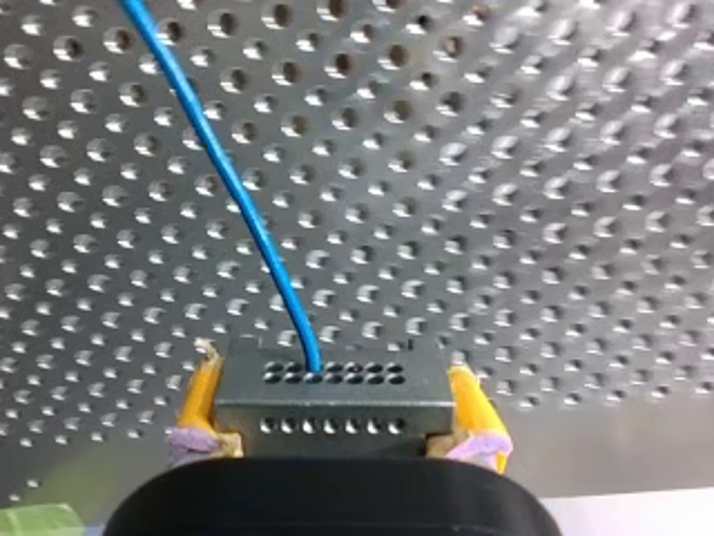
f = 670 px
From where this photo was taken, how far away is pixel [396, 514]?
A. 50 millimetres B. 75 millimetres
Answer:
B
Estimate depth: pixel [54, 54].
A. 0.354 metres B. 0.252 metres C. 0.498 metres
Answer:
B
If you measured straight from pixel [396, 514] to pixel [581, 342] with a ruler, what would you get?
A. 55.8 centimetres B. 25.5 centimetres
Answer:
B
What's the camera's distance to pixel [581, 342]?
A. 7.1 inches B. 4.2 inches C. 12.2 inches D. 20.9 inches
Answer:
C
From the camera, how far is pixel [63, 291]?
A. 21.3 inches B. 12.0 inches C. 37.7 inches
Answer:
B
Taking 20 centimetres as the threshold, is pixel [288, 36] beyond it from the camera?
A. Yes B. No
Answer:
A
